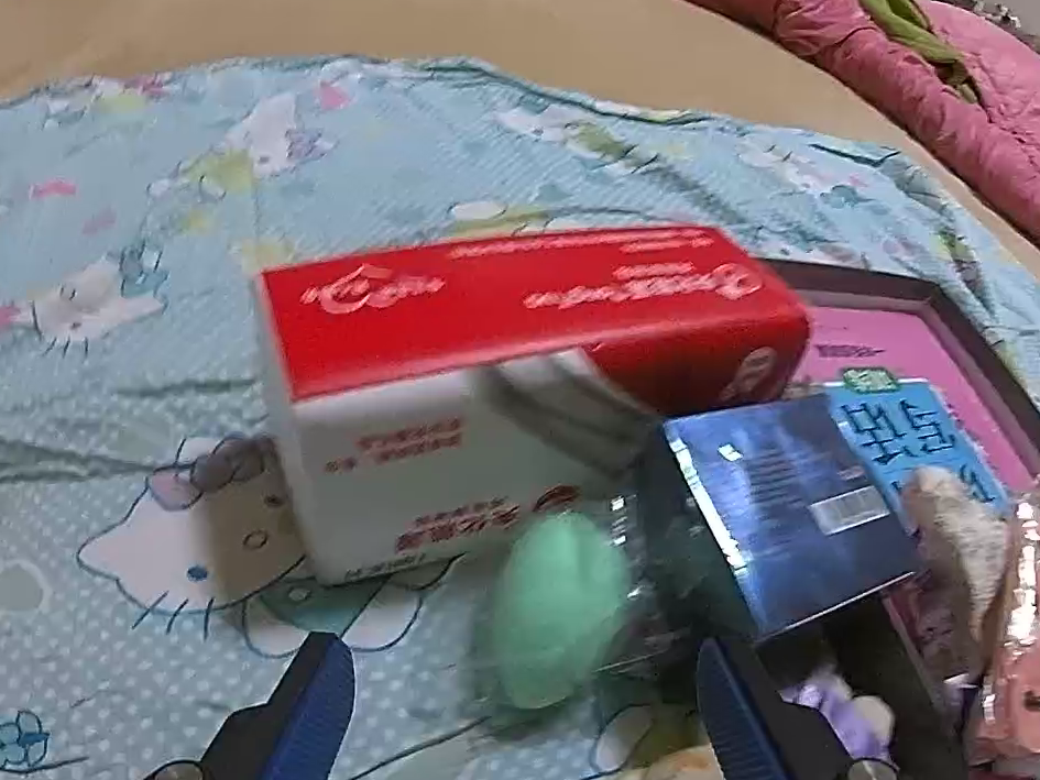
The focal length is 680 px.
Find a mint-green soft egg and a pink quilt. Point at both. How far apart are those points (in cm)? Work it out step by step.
Mint-green soft egg: at (558, 605), depth ≈ 18.6 cm
Pink quilt: at (1035, 149), depth ≈ 67.5 cm
Difference in the image plane ≈ 85.7 cm
Depth difference = 67.5 − 18.6 = 48.9 cm
Straight-line distance = √(difference in the image plane² + depth difference²) = √(85.7² + 48.9²) = 98.7 cm
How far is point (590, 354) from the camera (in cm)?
18.4
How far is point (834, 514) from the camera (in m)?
0.193
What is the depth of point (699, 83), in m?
0.607
